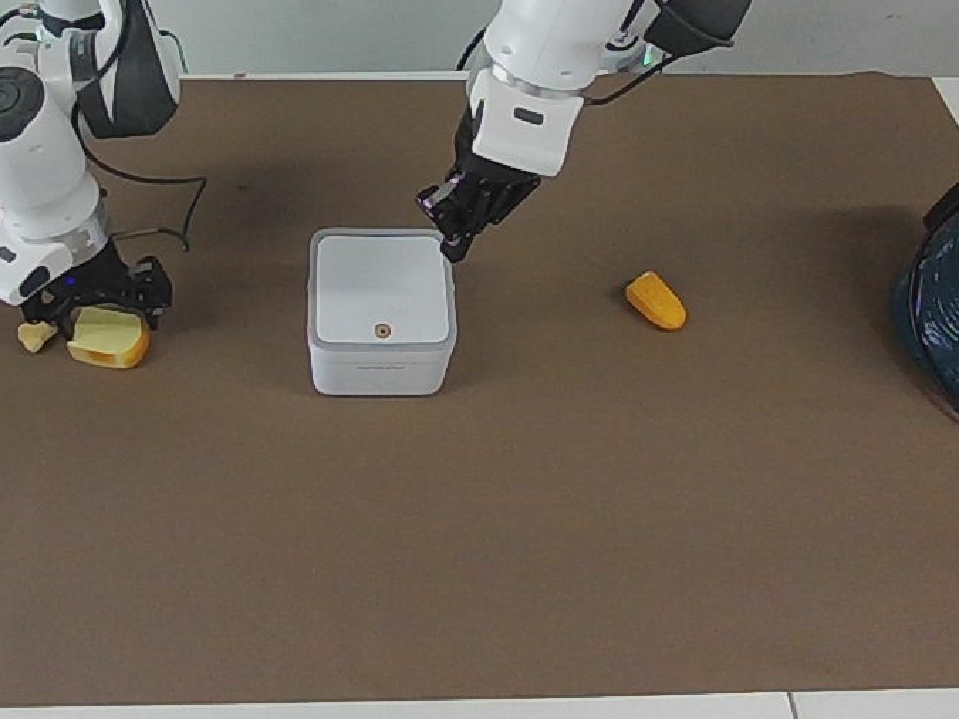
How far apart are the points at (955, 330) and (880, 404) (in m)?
0.11
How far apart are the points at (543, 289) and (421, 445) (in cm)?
25.3
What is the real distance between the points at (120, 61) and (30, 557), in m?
0.48
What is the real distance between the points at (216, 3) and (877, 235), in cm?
136.5
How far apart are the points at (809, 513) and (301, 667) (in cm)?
53.1
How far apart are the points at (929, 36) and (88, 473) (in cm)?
215.7
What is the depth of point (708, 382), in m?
0.97
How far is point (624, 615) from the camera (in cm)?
82.7
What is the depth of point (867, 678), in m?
0.80
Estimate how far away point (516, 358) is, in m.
0.99
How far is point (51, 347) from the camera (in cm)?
97.7
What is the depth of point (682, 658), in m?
0.80
